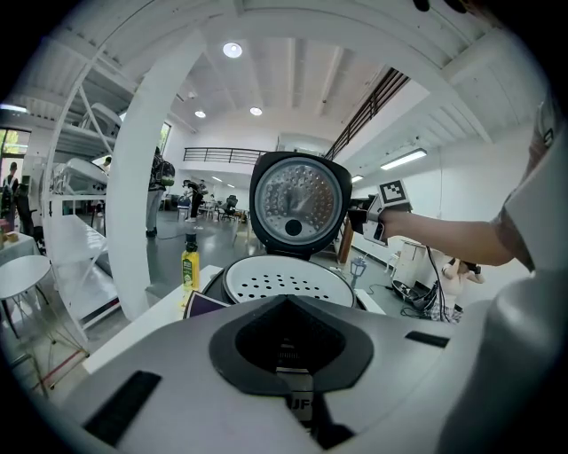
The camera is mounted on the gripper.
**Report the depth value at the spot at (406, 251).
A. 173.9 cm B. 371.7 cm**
A.

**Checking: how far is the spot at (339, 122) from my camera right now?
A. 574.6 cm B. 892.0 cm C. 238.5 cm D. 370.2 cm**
A.

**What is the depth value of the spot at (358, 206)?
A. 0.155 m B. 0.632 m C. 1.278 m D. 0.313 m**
D.

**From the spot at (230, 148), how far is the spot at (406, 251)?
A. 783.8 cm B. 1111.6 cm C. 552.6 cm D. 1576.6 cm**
A.

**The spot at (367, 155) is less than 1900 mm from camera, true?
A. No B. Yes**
A.

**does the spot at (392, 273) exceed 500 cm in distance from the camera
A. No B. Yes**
A.

